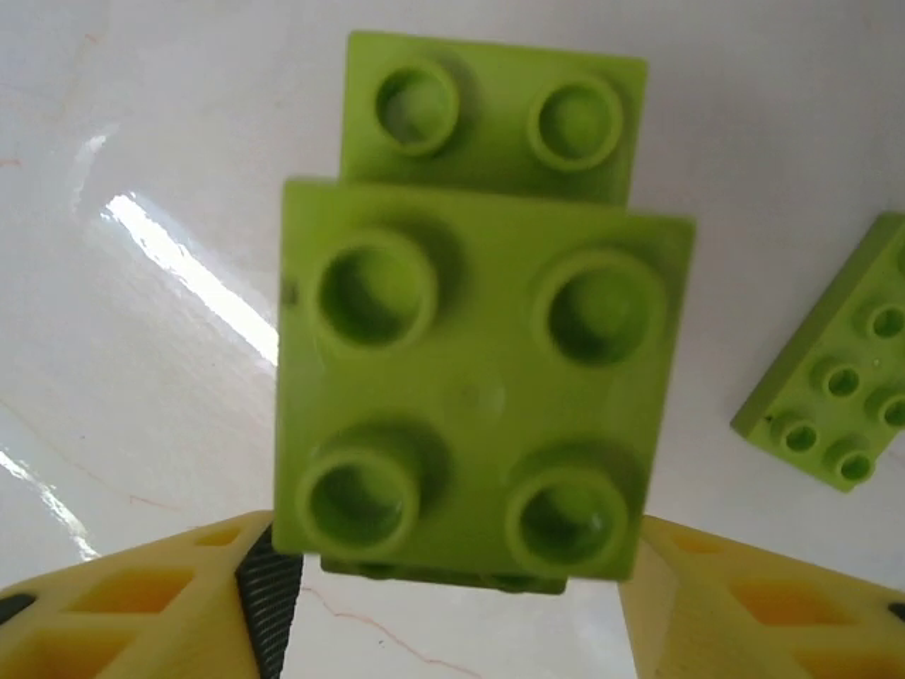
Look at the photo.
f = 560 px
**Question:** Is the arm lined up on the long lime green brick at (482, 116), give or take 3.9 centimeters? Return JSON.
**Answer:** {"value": false}

